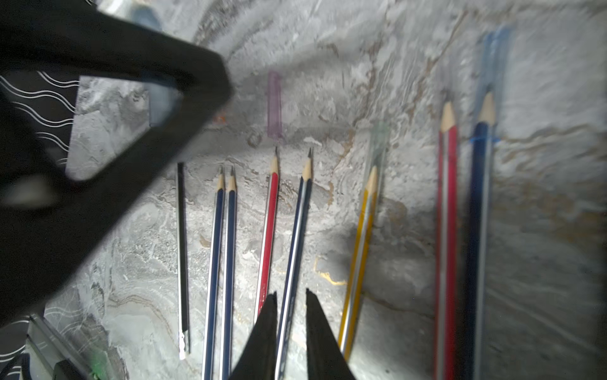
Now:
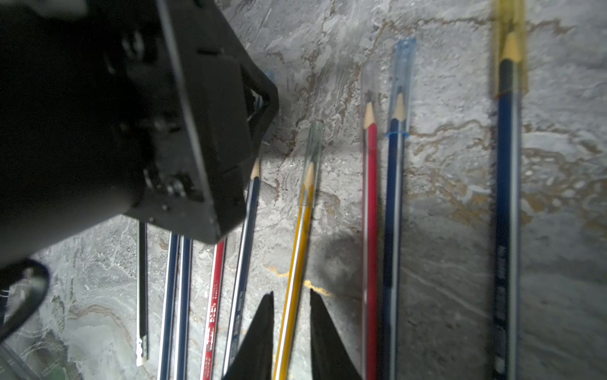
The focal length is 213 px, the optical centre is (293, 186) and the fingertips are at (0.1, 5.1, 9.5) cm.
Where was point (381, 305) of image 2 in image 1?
[457, 325]
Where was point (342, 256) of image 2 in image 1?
[410, 268]
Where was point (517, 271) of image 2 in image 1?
out of view
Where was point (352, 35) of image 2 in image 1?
[423, 25]
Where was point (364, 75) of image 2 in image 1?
[440, 71]
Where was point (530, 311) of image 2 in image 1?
out of view
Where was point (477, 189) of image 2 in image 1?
[588, 206]
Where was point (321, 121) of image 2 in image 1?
[384, 121]
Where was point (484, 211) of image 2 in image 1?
[596, 232]
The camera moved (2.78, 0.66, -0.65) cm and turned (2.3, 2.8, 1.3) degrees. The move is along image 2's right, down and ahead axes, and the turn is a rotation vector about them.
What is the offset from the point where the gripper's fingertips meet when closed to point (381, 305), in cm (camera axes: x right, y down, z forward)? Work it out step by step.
Same point in image 1: (457, 325)
Lens distortion: small
Without the rotation = (457, 325) rotated by (-2.3, -2.8, -1.3) degrees = (448, 329)
Disparity in x = 448 - 381 = 67 px
Pixels from centre = 448 - 293 = 155 px
Depth = (focal length × move right - pixels from centre × move ahead) / disparity = (213 × 2.78 - 155 × (-0.65)) / 67 = (592.14 - (-100.75)) / 67 = 692.89 / 67 = 10.3 cm
Right of the camera ≈ 4.2 cm
Down from the camera ≈ 5.4 cm
From the fingertips = (right, down, depth) - fingertips = (4.2, 5.4, 10.3) - (0.1, 5.1, 9.5) = (4.1, 0.3, 0.8) cm
Between the fingers? maybe
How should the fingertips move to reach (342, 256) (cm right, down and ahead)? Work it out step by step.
Same point in image 1: (410, 268)
Lens distortion: small
Without the rotation = (410, 268) rotated by (-2.3, -2.8, -1.3) degrees = (400, 273)
Disparity in x = 400 - 342 = 58 px
Pixels from centre = 400 - 293 = 107 px
Depth = (focal length × move right - pixels from centre × move ahead) / disparity = (213 × 2.78 - 107 × (-0.65)) / 58 = (592.14 - (-69.55)) / 58 = 661.69 / 58 = 11.4 cm
Right of the camera ≈ 2.6 cm
Down from the camera ≈ 3.5 cm
From the fingertips = (right, down, depth) - fingertips = (2.6, 3.5, 11.4) - (0.1, 5.1, 9.5) = (2.5, -1.6, 1.9) cm
Between the fingers? no
